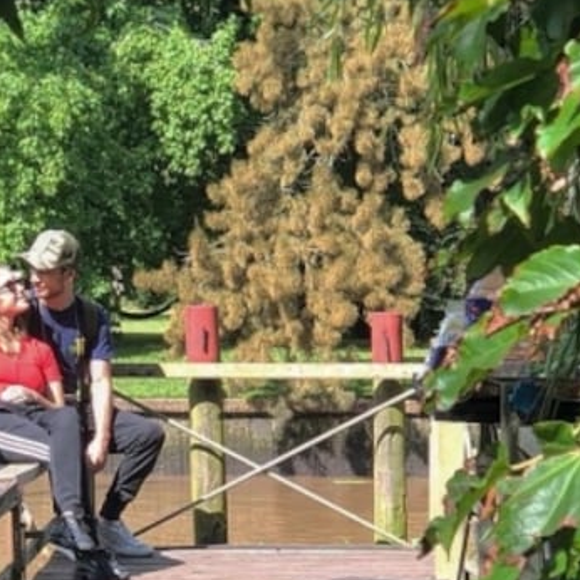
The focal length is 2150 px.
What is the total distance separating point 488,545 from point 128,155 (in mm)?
21360

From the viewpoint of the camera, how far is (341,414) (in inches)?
816

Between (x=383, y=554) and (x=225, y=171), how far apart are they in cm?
1501

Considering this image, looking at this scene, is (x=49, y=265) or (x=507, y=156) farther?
(x=49, y=265)

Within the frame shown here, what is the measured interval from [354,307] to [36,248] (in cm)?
1356

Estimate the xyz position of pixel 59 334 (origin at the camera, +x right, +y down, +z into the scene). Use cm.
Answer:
(-86, 17, 797)

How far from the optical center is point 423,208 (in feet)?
71.3

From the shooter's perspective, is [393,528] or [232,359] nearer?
[393,528]

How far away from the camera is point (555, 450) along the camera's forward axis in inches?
79.5

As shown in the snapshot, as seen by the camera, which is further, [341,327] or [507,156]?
[341,327]

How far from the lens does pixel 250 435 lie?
21.0 metres

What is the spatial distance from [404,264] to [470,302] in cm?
1670

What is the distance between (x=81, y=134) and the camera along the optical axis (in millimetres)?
22730

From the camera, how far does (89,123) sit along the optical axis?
74.4 feet

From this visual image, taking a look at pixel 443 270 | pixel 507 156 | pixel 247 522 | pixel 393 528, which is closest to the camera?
pixel 507 156

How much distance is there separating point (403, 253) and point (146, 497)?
3505mm

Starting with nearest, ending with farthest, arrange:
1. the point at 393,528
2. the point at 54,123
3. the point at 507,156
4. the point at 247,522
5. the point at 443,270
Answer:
the point at 507,156
the point at 443,270
the point at 393,528
the point at 247,522
the point at 54,123

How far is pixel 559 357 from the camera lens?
2.77 meters

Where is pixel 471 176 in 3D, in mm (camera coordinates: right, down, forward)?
(184, -115, 2191)

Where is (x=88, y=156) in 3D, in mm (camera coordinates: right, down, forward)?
(-2162, -1427, 22984)

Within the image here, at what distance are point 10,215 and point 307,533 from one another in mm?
6074

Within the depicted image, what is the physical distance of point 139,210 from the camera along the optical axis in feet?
78.2

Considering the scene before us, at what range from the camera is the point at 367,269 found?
69.2 feet
